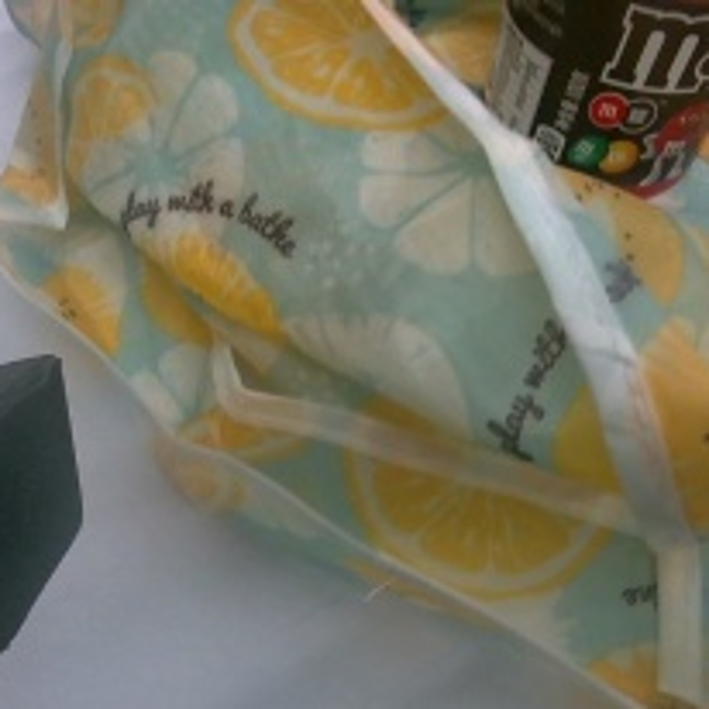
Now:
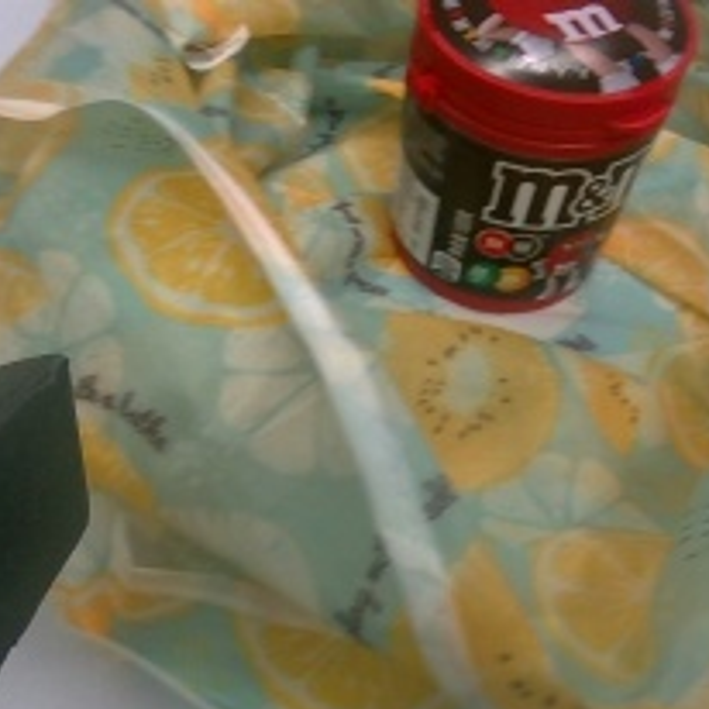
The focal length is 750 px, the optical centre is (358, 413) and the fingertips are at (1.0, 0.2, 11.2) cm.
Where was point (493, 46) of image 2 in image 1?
out of view
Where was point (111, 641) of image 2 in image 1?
[213, 480]
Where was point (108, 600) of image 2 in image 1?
[209, 439]
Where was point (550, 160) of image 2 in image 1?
[683, 4]
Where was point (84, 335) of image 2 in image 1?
[199, 140]
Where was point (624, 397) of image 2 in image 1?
out of view
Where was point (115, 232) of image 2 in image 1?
[236, 36]
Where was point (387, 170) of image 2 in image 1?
[473, 63]
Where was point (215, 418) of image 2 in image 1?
[354, 216]
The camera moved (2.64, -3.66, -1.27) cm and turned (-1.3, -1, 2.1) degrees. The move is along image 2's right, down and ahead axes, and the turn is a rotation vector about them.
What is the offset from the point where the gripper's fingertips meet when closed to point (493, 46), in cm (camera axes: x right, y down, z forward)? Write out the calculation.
Same point in image 1: out of view, so can't triangulate
Depth by eye ≈ 16.0 cm
Right of the camera = (x - centre x) × depth / focal length = (493 - 358) × 16.0 / 750 = 2.9 cm
Down from the camera = (y - centre y) × depth / focal length = (46 - 413) × 16.0 / 750 = -7.8 cm
Offset = (right, down, depth) - fingertips = (2.9, -7.8, 16.0) - (1.0, 0.2, 11.2) = (1.9, -8.0, 4.8) cm
Between the fingers? no
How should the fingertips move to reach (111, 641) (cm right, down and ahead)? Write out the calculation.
Same point in image 1: (213, 480)
Lens distortion: small
Corrected for the turn = (213, 480) rotated by (1.3, 1, -2.1) degrees = (229, 468)
Parallax in y = 468 - 641 = -173 px
Pixels from centre = 468 - 413 = 55 px
Depth = (focal length × move down - pixels from centre × move ahead) / parallax = (750 × (-3.66) - 55 × (-1.27)) / (-173) = (-2745 - (-69.85)) / (-173) = -2675.15 / (-173) = 15.5 cm
Right of the camera = (x - centre x) × depth / focal length = (111 - 358) × 15.5 / 750 = -5.1 cm
Down from the camera = (y - centre y) × depth / focal length = (641 - 413) × 15.5 / 750 = 4.7 cm
Offset = (right, down, depth) - fingertips = (-5.1, 4.7, 15.5) - (1.0, 0.2, 11.2) = (-6.1, 4.5, 4.3) cm
Between the fingers? no
